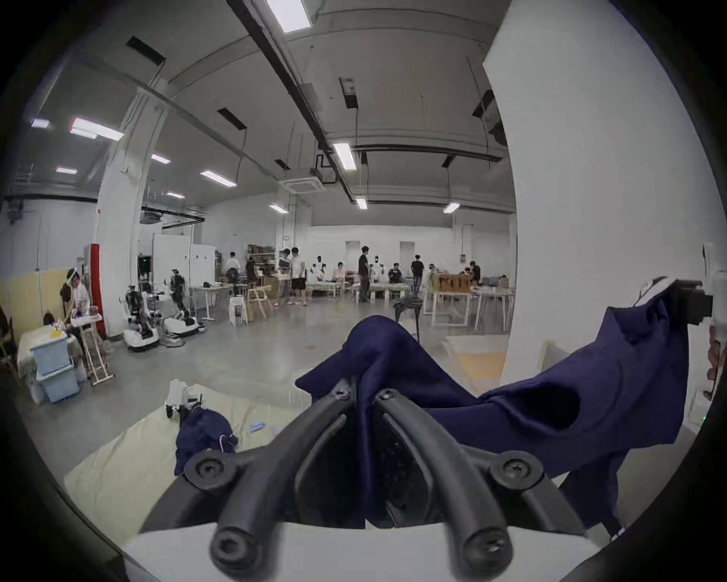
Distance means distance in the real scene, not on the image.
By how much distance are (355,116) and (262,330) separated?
5.604 metres

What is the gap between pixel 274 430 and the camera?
2.561 feet

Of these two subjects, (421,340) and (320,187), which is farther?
(320,187)

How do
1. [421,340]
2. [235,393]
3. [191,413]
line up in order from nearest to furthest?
1. [191,413]
2. [235,393]
3. [421,340]

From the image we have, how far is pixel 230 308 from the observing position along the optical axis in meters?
3.737

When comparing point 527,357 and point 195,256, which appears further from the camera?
point 195,256

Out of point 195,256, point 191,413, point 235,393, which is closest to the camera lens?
point 191,413

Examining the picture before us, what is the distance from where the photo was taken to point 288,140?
17.061 feet

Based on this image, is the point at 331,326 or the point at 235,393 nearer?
the point at 235,393

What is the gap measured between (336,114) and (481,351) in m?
6.196

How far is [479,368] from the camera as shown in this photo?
7.316ft

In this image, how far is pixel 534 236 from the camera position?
1.006 m

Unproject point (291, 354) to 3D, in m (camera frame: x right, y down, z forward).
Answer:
(-0.986, 0.849, 2.754)

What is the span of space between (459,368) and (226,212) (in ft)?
29.556

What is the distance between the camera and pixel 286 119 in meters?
4.336

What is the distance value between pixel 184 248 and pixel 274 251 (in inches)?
140.86

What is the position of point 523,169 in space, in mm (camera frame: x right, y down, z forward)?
(1049, -801, 1004)

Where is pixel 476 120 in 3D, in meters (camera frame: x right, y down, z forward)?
(2.953, -4.484, 3.949)

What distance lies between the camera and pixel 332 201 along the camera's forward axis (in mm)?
7285

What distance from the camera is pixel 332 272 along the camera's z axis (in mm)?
7132

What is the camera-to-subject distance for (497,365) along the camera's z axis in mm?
2254

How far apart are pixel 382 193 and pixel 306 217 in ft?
9.568

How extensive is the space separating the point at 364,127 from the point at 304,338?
18.052 ft
